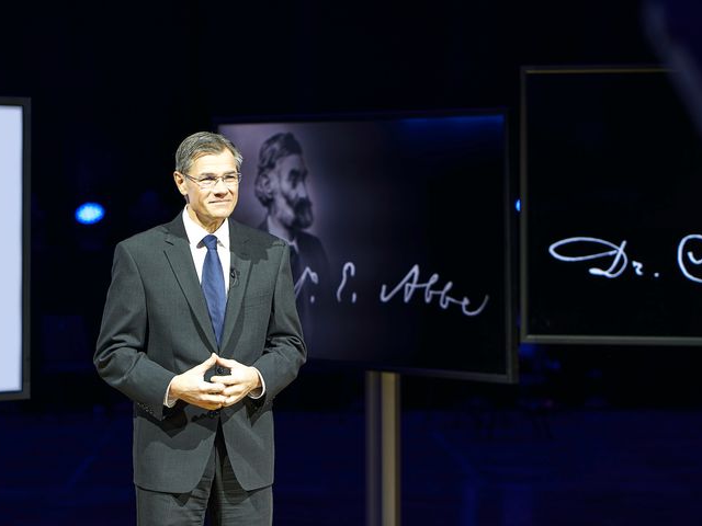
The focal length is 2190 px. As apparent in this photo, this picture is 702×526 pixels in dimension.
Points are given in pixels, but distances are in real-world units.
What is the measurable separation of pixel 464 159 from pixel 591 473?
24.4ft

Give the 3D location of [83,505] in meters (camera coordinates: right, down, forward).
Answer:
(-1.41, 1.28, 11.57)

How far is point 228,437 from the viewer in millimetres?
4187

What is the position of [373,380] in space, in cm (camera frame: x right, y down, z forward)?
(7, 37, 687)

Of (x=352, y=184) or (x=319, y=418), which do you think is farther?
(x=319, y=418)

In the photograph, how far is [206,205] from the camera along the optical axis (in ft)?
13.8

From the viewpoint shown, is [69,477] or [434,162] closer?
[434,162]

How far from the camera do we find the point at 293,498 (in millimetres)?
11890

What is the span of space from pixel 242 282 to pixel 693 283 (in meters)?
2.17

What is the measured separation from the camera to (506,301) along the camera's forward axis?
615 centimetres

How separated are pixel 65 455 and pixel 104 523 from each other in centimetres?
421

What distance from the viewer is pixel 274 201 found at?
695 centimetres

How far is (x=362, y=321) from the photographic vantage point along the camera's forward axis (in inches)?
263

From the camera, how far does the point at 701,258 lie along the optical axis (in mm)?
6099

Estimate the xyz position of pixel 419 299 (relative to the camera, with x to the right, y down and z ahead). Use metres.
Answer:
(0.20, 0.11, 6.51)

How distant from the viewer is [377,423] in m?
6.89

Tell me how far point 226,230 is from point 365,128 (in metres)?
2.30

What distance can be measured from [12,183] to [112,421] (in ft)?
39.7

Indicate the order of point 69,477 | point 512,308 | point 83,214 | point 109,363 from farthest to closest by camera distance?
1. point 83,214
2. point 69,477
3. point 512,308
4. point 109,363

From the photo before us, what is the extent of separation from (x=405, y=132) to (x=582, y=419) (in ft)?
38.2

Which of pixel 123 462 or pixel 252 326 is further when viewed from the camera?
pixel 123 462

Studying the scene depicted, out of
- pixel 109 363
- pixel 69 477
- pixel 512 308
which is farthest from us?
pixel 69 477

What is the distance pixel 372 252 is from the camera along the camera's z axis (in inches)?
263
